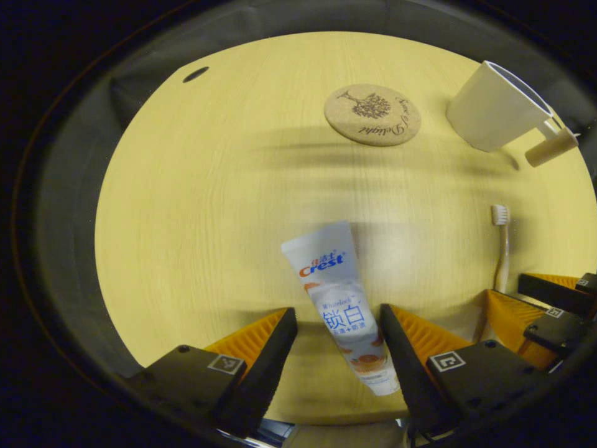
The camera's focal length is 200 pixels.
[INFO] pixel (295,181) to pixel (334,196) straight line (millimetres): 25
[INFO] pixel (467,295) to pixel (209,226) straight line (millimetres): 176
[INFO] pixel (405,159) to pixel (390,248) straight line (millimetres): 59
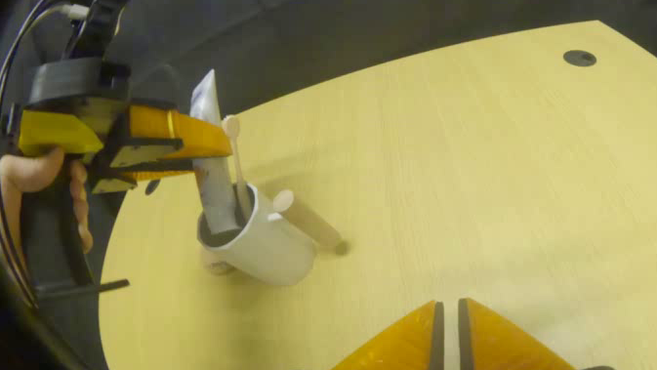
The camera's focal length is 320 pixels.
[INFO] the white cup at (265,250) to pixel (531,302) straight line (millimetres): 223
[INFO] pixel (517,204) to pixel (555,46) straight line (millimetres): 367
[INFO] pixel (236,270) to pixel (620,97) straight line (millimetres): 539
